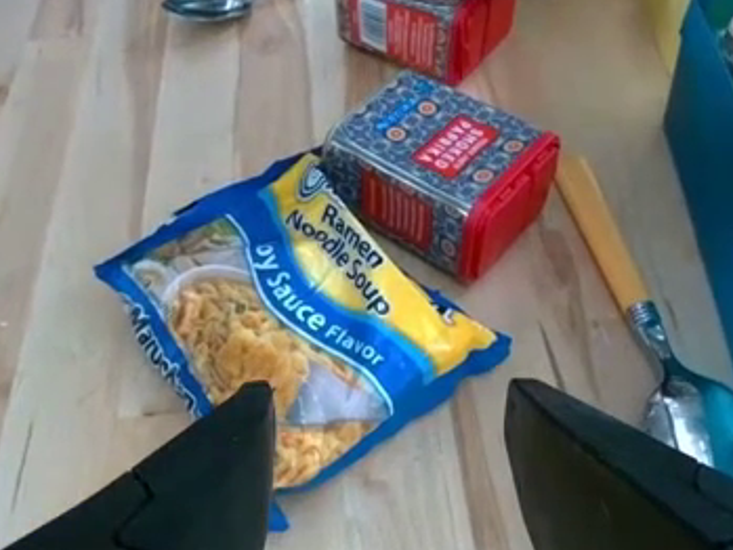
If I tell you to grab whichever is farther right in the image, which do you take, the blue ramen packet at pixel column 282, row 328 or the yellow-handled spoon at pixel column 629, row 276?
the yellow-handled spoon

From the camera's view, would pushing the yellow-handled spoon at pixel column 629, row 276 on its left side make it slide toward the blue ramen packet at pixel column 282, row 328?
no

